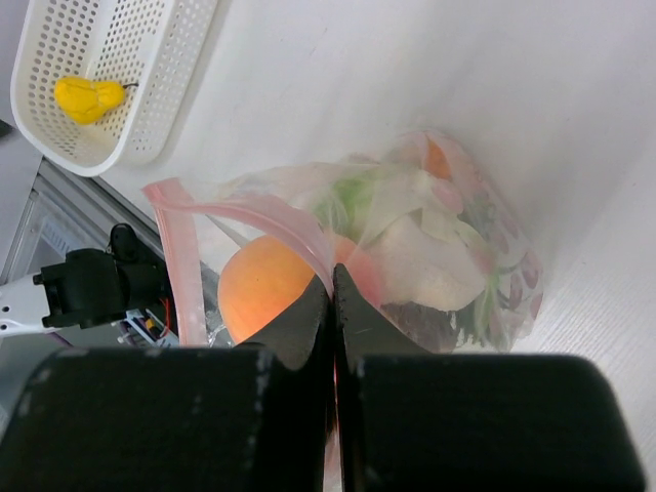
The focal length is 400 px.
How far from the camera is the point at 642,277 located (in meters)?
0.343

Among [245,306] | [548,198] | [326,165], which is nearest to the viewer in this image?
[245,306]

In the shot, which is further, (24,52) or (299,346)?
(24,52)

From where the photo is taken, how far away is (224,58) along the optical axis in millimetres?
509

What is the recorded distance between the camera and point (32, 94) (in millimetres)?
559

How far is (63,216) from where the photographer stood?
647 millimetres

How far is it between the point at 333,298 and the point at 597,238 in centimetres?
33.6

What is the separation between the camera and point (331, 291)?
122mm

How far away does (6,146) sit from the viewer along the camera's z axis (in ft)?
2.004

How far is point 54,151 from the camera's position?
20.42 inches

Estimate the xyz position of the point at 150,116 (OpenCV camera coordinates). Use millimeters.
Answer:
(-224, -162, 488)

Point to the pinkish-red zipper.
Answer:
(244, 212)

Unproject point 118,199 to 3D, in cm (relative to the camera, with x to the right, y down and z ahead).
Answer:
(-32.1, -7.3, 59.6)

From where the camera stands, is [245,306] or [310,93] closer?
[245,306]

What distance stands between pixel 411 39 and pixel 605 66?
0.180 meters

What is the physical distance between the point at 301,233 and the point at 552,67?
34.7cm

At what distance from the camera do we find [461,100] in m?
0.396

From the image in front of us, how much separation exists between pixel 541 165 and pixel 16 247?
32.26 inches
